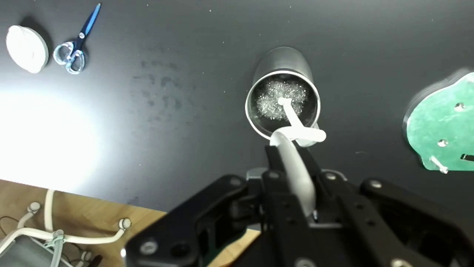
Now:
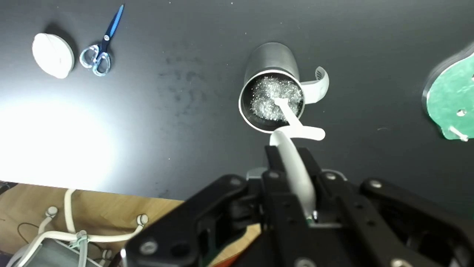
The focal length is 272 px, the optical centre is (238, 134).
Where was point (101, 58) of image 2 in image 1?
[75, 55]
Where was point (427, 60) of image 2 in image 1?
[409, 85]
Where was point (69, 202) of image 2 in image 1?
[49, 201]
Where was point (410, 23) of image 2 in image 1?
[392, 46]
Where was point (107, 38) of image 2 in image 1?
[82, 36]
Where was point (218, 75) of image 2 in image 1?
[193, 83]
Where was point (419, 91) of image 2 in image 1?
[400, 116]
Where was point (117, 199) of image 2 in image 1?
[101, 201]
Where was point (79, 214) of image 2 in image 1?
[61, 212]
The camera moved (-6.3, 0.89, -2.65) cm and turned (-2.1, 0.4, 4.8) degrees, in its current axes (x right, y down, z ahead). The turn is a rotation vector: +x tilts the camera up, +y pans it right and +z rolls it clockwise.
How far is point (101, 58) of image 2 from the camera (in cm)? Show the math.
In image 1: (75, 55)
Lens distortion: small
Corrected for the turn = (75, 55) rotated by (2.1, -0.4, -4.8) degrees = (64, 58)
Disparity in x = 64 - 101 = -37 px
Pixels from centre = 64 - 238 = -174 px
Depth = (focal length * move right - pixels from centre * move ahead) / disparity = (272 * (-6.3) - (-174) * (-2.65)) / (-37) = (-1713.6 - 461.1) / (-37) = -2174.7 / (-37) = 58.8 cm
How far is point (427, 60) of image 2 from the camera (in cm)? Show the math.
In image 1: (409, 85)
Lens distortion: small
Corrected for the turn = (409, 85) rotated by (2.1, -0.4, -4.8) degrees = (403, 61)
Disparity in x = 403 - 427 = -24 px
Pixels from centre = 403 - 238 = 165 px
Depth = (focal length * move right - pixels from centre * move ahead) / disparity = (272 * (-6.3) - 165 * (-2.65)) / (-24) = (-1713.6 - (-437.25)) / (-24) = -1276.35 / (-24) = 53.2 cm
